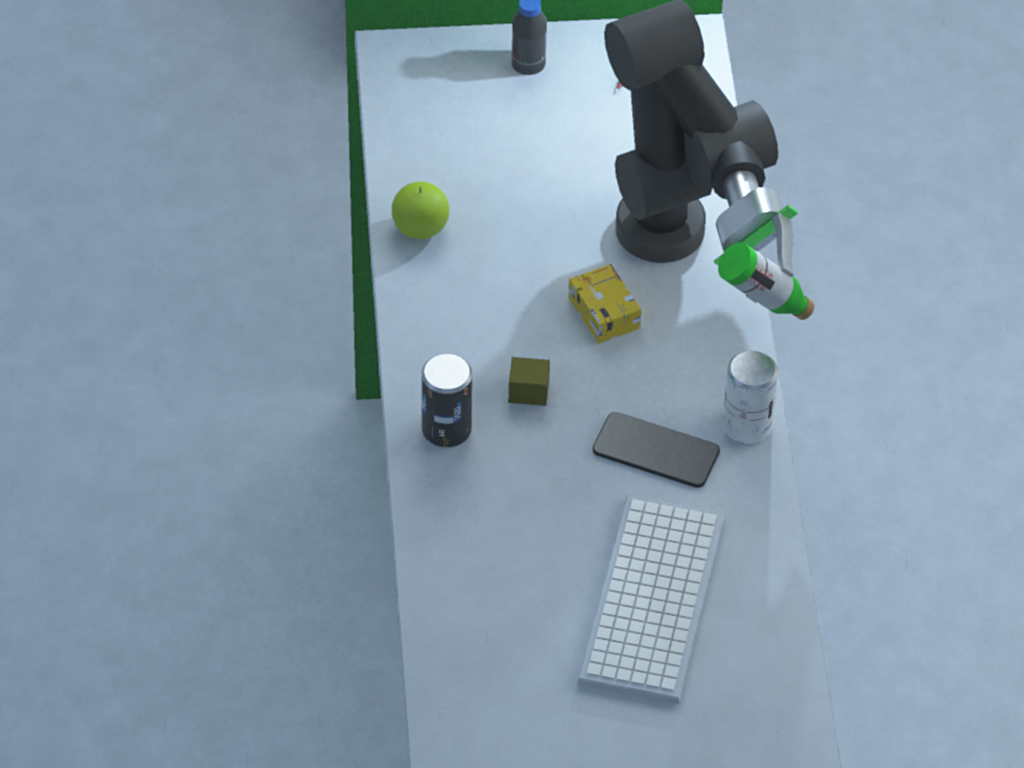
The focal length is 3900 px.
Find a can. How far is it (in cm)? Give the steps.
Position in the image: (750, 397)
Edge pixels: (725, 395), (774, 399)
Size in the image = sqrt((774 - 725)**2 + (399 - 395)**2) = 49 px
Real size ~ 6.5 cm
Distance from the camera = focal length * real size / size in the image = 3900 * 6.5 / 49 = 517.3 cm
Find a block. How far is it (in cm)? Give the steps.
Position in the image: (529, 381)
Edge pixels: (527, 404), (531, 358)
Size in the image = sqrt((531 - 527)**2 + (404 - 358)**2) = 46 px
Real size ~ 6.1 cm
Distance from the camera = focal length * real size / size in the image = 3900 * 6.1 / 46 = 517.2 cm
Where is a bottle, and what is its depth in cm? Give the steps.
Position in the image: (764, 281)
Edge pixels: (756, 300), (778, 267)
Size in the image = sqrt((778 - 756)**2 + (300 - 267)**2) = 40 px
Real size ~ 5.2 cm
Distance from the camera = focal length * real size / size in the image = 3900 * 5.2 / 40 = 507.0 cm
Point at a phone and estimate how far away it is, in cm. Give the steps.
Position in the image: (656, 449)
Edge pixels: (600, 432), (712, 467)
Size in the image = sqrt((712 - 600)**2 + (467 - 432)**2) = 117 px
Real size ~ 15.6 cm
Distance from the camera = focal length * real size / size in the image = 3900 * 15.6 / 117 = 520.0 cm
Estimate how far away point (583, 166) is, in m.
5.456
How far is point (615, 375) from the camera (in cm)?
521.8
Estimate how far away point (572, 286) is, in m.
5.269
